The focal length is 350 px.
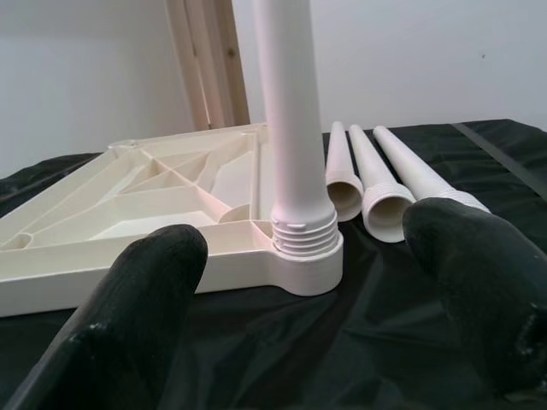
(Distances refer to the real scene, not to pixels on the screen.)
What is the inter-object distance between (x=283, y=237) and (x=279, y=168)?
44mm

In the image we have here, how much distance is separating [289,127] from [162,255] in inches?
5.30

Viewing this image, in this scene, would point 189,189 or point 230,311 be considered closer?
point 230,311

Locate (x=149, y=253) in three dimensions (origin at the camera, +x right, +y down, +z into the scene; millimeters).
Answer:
(-27, 11, 76)

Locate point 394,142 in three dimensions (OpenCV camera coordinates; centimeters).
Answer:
(15.4, -7.5, 44.0)

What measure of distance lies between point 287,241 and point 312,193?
0.114ft

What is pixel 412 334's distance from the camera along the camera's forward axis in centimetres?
19.2

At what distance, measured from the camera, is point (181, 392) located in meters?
0.178

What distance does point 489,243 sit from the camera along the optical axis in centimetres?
6.8

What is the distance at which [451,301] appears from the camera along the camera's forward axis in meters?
0.080

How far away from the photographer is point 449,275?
0.077 m

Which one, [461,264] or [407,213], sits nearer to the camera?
[461,264]

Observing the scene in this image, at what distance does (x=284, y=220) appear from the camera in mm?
219

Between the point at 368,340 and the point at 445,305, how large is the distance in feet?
0.395

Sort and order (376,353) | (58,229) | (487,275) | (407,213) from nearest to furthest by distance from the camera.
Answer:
(487,275), (407,213), (376,353), (58,229)

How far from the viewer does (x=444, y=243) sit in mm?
80

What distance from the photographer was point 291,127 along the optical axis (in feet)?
0.641

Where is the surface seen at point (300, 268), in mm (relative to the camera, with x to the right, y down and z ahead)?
(17, 43, 221)

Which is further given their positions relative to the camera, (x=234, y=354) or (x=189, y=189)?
(x=189, y=189)

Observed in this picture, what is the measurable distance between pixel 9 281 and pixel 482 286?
27.2 cm

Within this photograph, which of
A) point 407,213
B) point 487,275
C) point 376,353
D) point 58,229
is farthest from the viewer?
point 58,229

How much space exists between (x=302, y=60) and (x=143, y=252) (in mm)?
145

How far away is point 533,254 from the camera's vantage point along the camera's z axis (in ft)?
0.218
